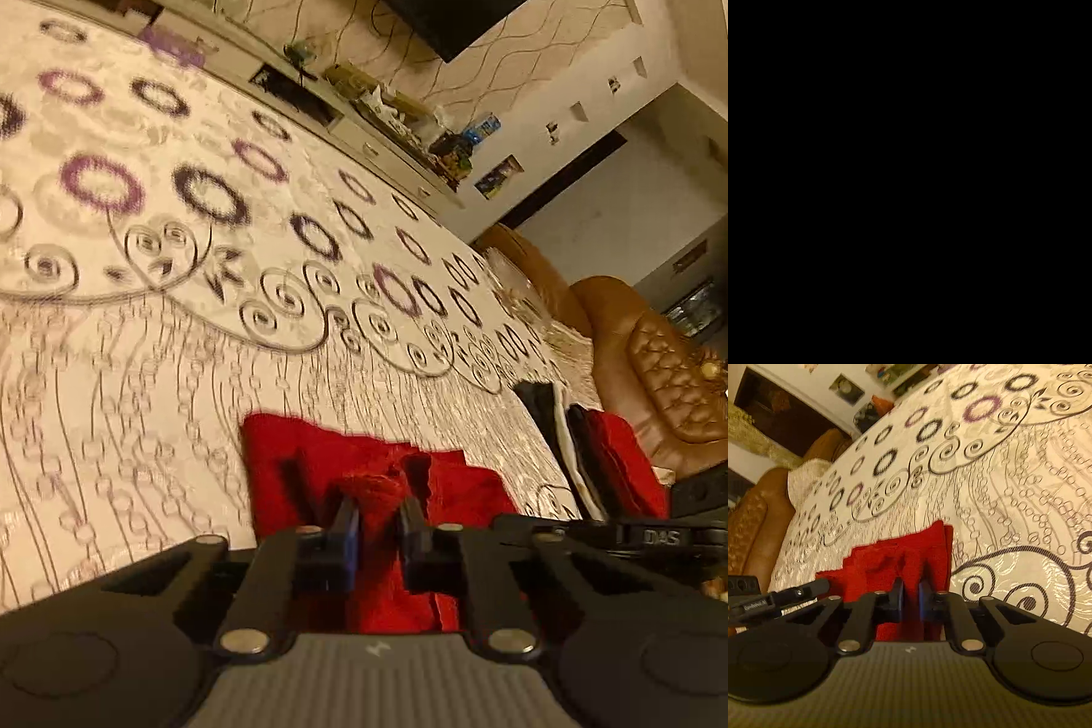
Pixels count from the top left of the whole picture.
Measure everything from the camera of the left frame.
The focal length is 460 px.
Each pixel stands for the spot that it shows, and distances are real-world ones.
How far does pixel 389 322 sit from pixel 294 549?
0.967ft

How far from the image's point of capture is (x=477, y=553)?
8.6 centimetres

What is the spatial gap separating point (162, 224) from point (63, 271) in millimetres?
82

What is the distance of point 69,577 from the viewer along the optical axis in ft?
0.33

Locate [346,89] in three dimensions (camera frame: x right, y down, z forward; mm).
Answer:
(-86, -1242, 1786)

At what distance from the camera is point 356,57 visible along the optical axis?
6.070 feet

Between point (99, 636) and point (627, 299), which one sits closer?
point (99, 636)

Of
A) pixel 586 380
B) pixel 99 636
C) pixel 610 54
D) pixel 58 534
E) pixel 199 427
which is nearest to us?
pixel 99 636

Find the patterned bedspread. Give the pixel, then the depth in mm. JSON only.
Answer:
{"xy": [68, 340], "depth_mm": 149}

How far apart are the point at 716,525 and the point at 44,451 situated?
12.36 inches

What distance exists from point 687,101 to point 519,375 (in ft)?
11.55

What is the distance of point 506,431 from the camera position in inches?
16.89

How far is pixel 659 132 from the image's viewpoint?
3168 millimetres

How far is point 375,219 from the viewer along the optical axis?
0.55 metres

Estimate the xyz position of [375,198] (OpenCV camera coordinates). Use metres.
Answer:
(0.016, -0.235, 0.616)

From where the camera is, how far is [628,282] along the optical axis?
3.41 metres

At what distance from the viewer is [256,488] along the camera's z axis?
0.17 m

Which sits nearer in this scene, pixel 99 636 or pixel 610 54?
pixel 99 636
